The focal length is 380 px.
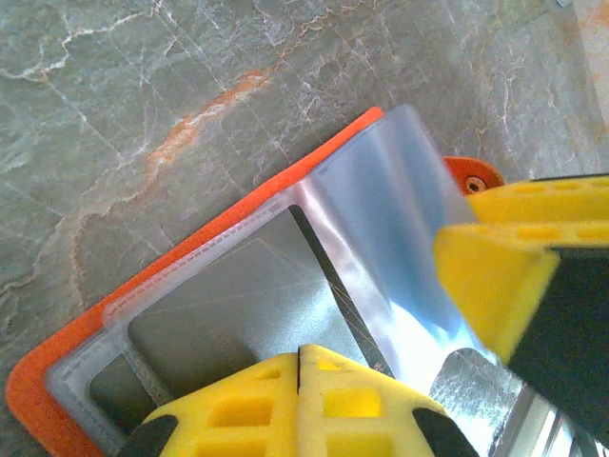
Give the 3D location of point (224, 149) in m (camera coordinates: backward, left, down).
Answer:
(-0.107, 0.022, -0.023)

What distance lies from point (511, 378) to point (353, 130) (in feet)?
0.54

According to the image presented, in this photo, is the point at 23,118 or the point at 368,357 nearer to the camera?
the point at 23,118

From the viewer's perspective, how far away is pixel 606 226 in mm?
97

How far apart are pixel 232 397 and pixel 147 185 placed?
53 mm

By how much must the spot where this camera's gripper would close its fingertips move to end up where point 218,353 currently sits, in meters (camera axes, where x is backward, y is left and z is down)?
(0.002, 0.021, -0.004)

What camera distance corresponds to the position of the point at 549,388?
0.318 ft

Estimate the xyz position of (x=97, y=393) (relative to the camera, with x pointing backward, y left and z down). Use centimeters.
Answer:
(-7.8, 4.2, 3.4)

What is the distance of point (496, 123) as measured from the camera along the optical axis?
0.791 feet

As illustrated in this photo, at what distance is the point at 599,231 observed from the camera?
0.10 m

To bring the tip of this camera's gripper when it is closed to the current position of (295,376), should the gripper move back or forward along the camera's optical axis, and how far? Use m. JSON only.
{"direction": "back", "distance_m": 0.018}

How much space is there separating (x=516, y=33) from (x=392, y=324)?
28.5 cm

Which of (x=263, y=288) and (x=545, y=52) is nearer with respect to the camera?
(x=263, y=288)

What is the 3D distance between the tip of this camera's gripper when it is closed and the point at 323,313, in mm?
22

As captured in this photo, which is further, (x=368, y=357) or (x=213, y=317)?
(x=368, y=357)

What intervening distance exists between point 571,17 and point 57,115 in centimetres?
55.7

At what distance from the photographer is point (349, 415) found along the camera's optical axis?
0.237ft

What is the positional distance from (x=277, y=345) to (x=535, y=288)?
0.07 m

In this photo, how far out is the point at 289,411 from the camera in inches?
2.49

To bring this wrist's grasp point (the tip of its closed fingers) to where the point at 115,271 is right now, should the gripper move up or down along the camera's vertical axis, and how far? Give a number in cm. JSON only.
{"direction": "up", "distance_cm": 2.5}

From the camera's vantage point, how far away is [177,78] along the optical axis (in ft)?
0.33

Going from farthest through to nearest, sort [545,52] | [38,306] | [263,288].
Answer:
[545,52]
[263,288]
[38,306]

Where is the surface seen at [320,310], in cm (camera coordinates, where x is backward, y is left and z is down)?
(-11.2, -0.6, 2.4)

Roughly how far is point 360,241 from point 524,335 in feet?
0.18

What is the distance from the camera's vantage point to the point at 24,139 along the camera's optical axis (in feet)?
0.25

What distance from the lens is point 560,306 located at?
8.9 cm

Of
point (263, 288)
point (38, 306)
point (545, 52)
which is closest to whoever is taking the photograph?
point (38, 306)
